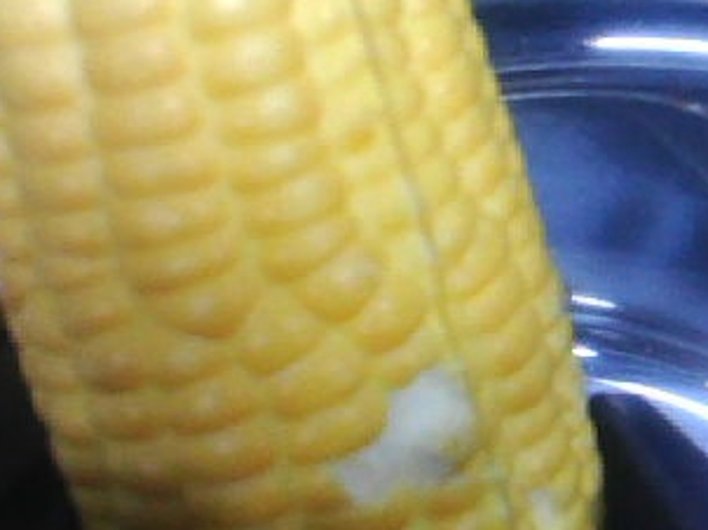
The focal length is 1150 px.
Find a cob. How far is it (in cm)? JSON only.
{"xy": [275, 280], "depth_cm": 8.4}
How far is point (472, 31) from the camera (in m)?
0.095
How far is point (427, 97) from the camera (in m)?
0.088
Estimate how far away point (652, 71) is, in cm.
15.0
